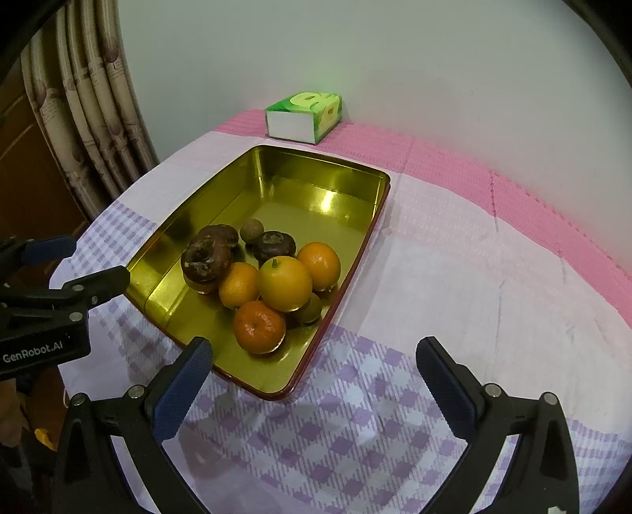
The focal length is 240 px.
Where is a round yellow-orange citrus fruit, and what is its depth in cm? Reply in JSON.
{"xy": [284, 280], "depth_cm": 15.2}
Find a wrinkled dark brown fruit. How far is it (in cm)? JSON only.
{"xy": [273, 243], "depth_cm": 21.3}
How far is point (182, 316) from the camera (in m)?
0.196
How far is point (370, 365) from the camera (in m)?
0.173
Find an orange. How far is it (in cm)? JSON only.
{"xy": [257, 325], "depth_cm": 16.1}
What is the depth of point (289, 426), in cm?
14.6
